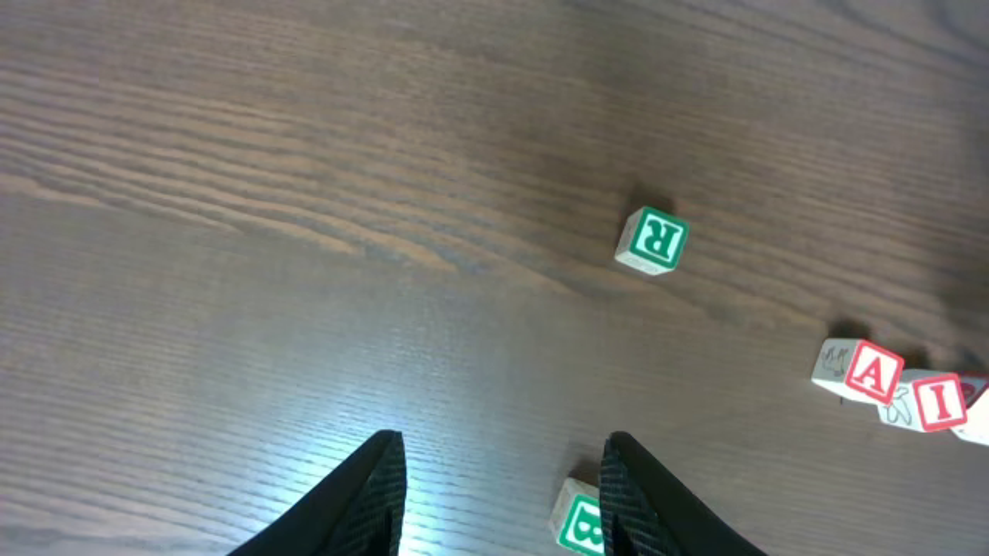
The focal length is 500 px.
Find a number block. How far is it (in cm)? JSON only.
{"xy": [856, 368], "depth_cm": 28.9}
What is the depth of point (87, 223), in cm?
30.3
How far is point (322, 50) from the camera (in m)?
0.322
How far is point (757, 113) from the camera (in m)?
0.334
